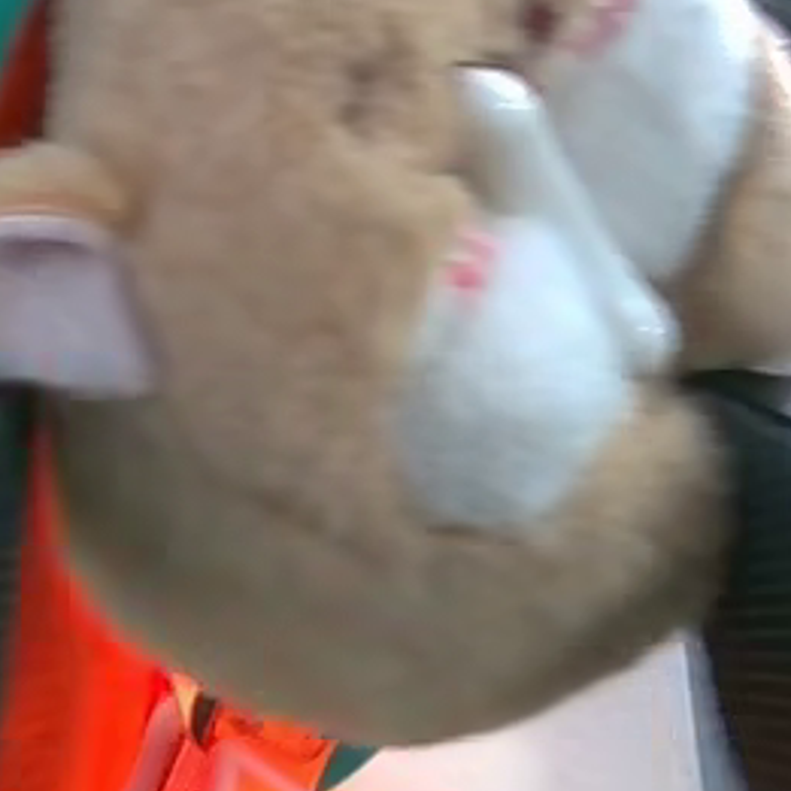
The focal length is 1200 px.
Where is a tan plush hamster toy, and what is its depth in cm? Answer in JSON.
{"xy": [428, 159], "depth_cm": 8.1}
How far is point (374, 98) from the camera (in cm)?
8.0
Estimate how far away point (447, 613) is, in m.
0.081
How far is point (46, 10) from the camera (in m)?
0.088
